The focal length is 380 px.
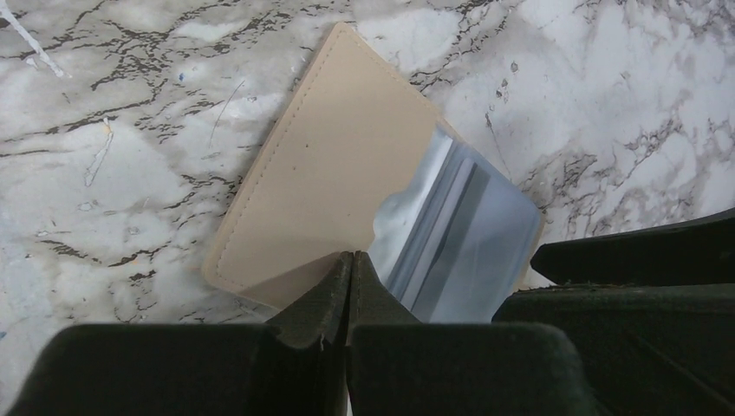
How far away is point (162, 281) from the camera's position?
0.119m

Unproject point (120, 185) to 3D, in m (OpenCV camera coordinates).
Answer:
(-0.075, -0.008, 0.111)

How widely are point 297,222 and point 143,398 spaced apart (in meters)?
0.111

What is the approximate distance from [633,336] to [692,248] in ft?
0.276

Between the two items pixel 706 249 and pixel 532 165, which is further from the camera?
pixel 532 165

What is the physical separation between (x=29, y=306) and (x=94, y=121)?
0.054 metres

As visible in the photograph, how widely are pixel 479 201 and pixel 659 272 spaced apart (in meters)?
0.082

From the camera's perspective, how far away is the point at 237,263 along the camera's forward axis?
129mm

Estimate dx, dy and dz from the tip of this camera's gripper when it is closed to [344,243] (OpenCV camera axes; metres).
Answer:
(-0.004, -0.006, 0.003)

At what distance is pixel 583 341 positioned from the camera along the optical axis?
0.106 metres

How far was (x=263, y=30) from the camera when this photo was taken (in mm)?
128

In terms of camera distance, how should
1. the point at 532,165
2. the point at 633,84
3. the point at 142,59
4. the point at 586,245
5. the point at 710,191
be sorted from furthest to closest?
the point at 710,191
the point at 633,84
the point at 532,165
the point at 586,245
the point at 142,59

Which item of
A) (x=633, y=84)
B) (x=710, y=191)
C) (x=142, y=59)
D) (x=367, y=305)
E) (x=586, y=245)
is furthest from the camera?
(x=710, y=191)

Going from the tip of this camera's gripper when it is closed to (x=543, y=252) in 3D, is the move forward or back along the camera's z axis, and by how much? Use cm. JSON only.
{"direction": "forward", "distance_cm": 3.5}

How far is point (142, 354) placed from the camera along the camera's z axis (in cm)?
3.2

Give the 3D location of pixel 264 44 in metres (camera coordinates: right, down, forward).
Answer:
(-0.037, -0.058, 0.129)

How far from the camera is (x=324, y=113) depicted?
14.2 centimetres

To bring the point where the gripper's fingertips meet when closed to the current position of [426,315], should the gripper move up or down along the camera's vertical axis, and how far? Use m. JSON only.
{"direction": "down", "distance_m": 0.031}

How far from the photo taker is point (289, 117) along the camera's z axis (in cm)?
13.4

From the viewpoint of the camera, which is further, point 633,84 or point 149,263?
point 633,84

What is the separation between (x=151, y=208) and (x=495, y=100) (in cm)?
16.4

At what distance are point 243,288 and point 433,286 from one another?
0.092 metres

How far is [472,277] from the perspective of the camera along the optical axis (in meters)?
0.197

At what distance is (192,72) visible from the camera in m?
0.118

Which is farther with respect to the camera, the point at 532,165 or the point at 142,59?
the point at 532,165

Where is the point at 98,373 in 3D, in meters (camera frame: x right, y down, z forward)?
(-0.023, 0.013, 0.031)

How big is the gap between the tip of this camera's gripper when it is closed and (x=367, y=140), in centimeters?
4.8
